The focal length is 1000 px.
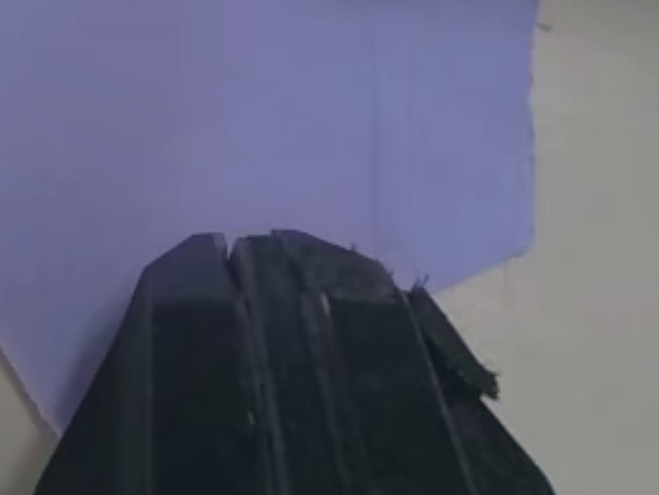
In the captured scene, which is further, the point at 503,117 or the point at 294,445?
the point at 503,117

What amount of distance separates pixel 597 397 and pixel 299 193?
0.039m

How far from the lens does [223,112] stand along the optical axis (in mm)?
104

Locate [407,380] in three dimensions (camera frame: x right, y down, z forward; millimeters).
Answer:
(5, 9, 69)

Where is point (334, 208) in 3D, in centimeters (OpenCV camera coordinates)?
(0.0, -0.4, 10.7)

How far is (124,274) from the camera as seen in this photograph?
0.091m

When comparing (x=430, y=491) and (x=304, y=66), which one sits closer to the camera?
(x=430, y=491)

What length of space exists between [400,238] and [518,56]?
0.033 meters

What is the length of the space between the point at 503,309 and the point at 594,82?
3.7 cm

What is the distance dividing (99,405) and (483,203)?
59 millimetres

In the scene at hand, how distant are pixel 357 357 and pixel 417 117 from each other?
0.052 metres

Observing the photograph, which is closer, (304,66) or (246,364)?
(246,364)

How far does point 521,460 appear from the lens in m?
0.069

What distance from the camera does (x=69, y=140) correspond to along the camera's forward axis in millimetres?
96

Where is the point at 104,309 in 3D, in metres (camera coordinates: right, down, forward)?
(-0.020, 0.006, 0.089)

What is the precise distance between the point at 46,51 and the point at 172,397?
49mm

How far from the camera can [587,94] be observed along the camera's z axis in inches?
5.18

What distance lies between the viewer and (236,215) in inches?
3.94

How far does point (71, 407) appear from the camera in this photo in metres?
0.087

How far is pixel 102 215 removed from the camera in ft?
0.305

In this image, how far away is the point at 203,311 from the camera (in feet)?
0.239
